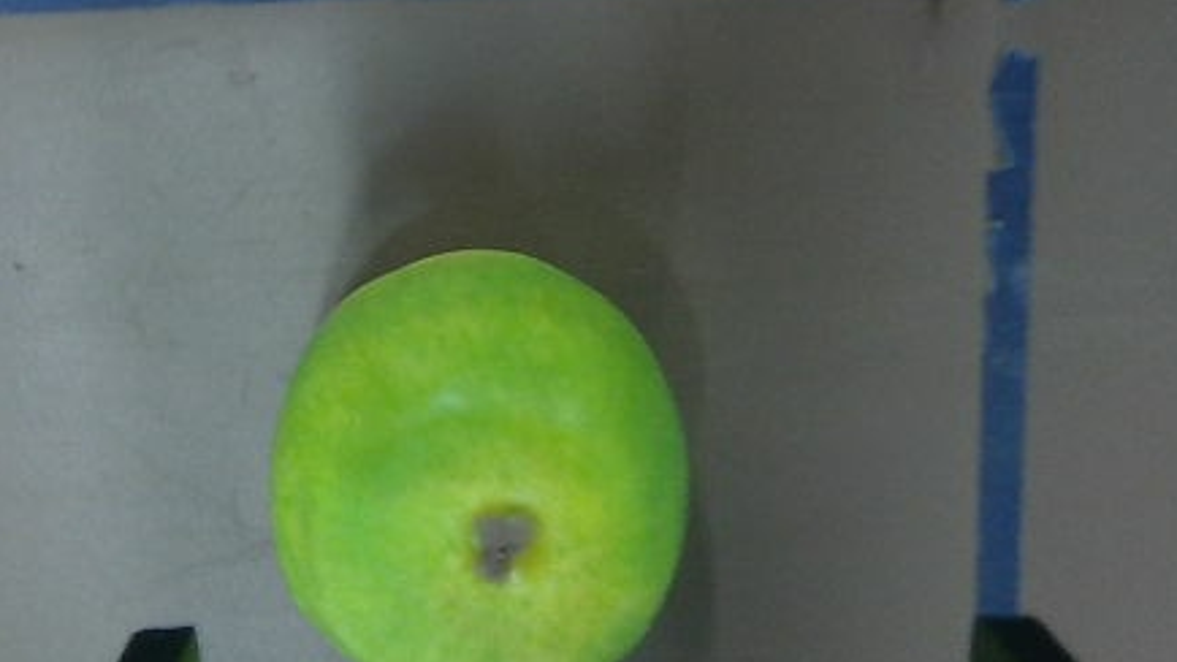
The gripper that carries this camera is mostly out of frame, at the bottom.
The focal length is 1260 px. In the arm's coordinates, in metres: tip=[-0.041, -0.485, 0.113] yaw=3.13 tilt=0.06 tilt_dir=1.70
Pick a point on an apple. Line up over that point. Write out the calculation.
Apple: pixel (481, 457)
Going straight down, the gripper lands at: (555, 509)
Gap right in the picture ≈ -0.012 m
Gap up in the picture ≈ 0.009 m
Picture right, in the arm's axes = (cos(yaw), sin(yaw)) = (cos(3.13), sin(3.13)) = (-1.000, 0.012)
Picture up, in the arm's axes = (-sin(yaw), cos(yaw)) = (-0.012, -1.000)
Move = gap right × picture right + gap up × picture up = -0.012 × (-1.000, 0.012) + 0.009 × (-0.012, -1.000) = (0.012, -0.009) m
Goal = tip + move = (-0.041, -0.485) + (0.012, -0.009) = (-0.029, -0.494) m
Length of the move = √(0.012² + (-0.009)²) = 0.015 m
Already lined up (within 0.02 m)? 0.015 < 0.02, so yes
